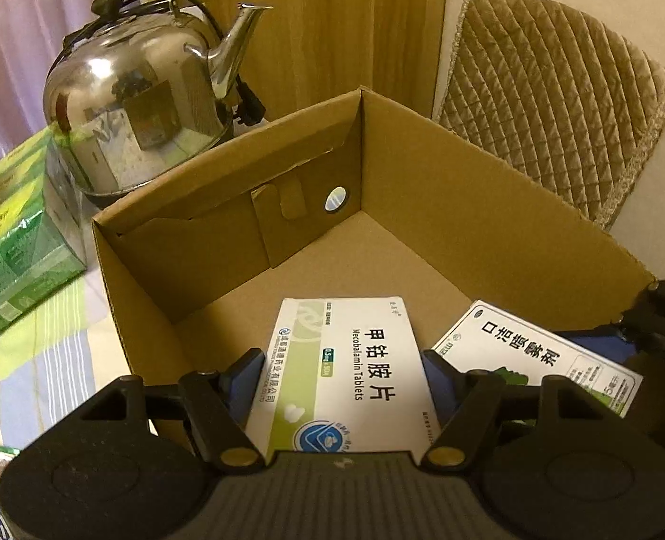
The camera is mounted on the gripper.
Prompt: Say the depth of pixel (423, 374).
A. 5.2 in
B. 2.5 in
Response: A. 5.2 in

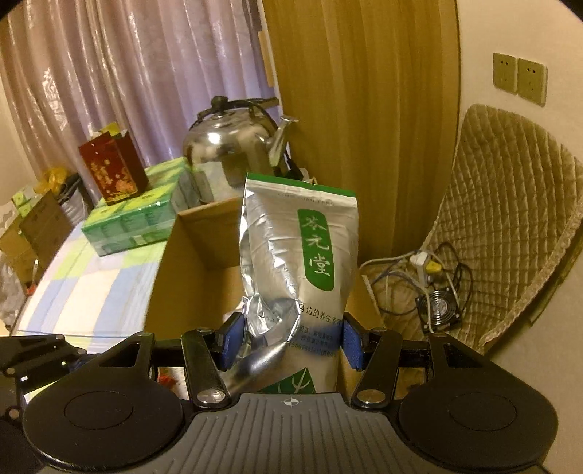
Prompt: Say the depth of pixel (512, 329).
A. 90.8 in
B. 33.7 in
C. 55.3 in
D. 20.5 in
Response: D. 20.5 in

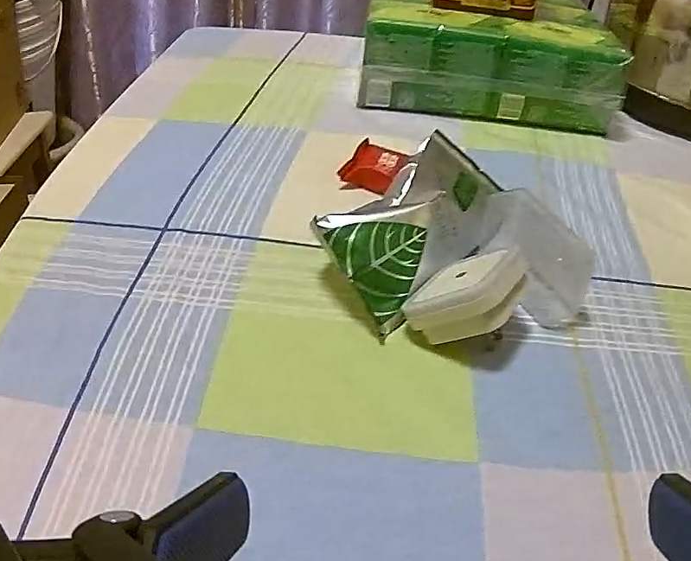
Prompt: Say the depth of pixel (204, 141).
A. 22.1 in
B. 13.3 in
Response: A. 22.1 in

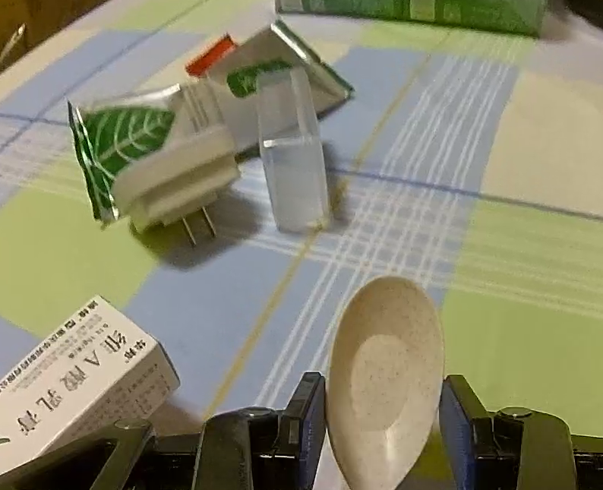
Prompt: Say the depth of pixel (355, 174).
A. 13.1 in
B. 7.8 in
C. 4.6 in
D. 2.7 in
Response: A. 13.1 in

